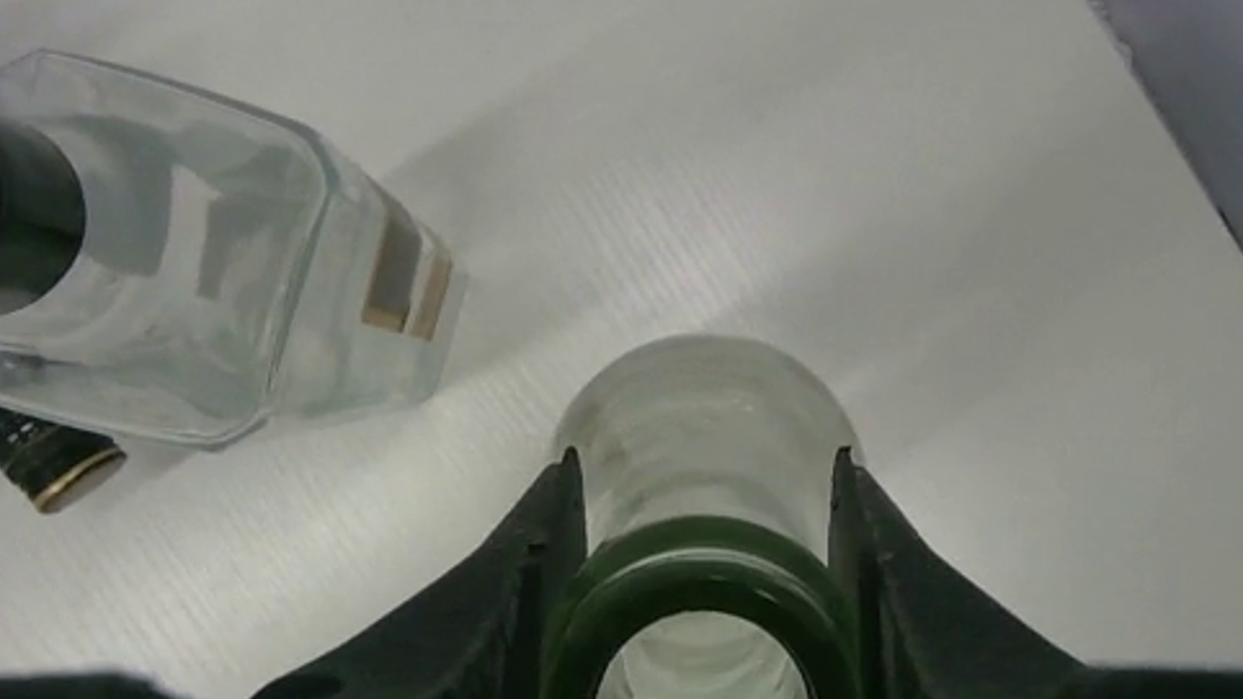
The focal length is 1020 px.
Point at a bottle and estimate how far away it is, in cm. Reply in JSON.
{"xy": [166, 261], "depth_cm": 17.0}
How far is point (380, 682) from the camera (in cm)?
7.6
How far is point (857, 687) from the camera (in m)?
0.100
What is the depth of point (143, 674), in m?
0.360
